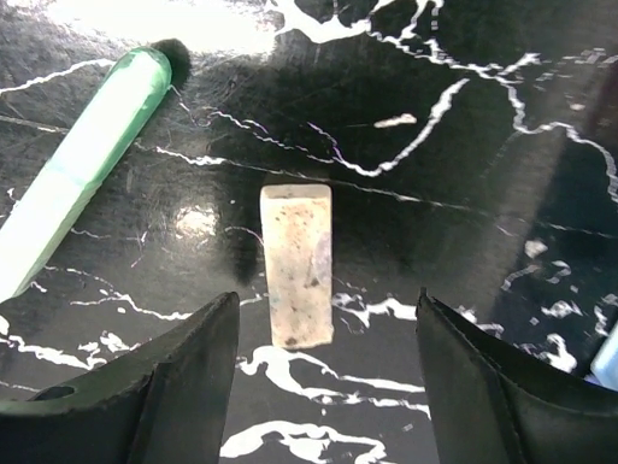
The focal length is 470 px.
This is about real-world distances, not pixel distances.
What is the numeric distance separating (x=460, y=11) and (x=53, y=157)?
111 mm

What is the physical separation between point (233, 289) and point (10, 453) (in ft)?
0.37

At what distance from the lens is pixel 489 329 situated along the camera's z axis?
170 mm

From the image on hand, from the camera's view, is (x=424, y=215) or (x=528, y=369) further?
(x=424, y=215)

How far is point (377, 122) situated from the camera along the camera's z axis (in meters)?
0.14

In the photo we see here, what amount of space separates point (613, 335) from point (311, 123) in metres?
0.14

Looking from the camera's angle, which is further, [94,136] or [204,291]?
[204,291]

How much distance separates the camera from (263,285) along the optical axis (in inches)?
6.35

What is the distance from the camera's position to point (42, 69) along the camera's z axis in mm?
130

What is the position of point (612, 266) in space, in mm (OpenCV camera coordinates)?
(105, 12, 157)

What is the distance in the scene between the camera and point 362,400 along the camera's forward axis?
18.6 centimetres

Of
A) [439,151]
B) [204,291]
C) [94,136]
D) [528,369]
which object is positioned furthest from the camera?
[204,291]

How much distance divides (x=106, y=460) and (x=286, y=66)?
10.2cm

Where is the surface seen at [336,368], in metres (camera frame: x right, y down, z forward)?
(0.011, 0.052, 0.179)

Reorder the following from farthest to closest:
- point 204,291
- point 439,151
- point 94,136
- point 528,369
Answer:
point 204,291 → point 439,151 → point 94,136 → point 528,369

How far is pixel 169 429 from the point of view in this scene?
3.43 inches

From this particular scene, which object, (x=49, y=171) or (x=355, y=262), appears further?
(x=355, y=262)

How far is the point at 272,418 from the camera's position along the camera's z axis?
0.19 meters

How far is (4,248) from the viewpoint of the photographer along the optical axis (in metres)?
0.13

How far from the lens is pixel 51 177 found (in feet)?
0.40

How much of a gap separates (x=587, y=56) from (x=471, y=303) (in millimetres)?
85

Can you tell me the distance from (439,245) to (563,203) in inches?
1.61

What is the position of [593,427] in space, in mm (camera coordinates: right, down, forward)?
(30, 20, 47)
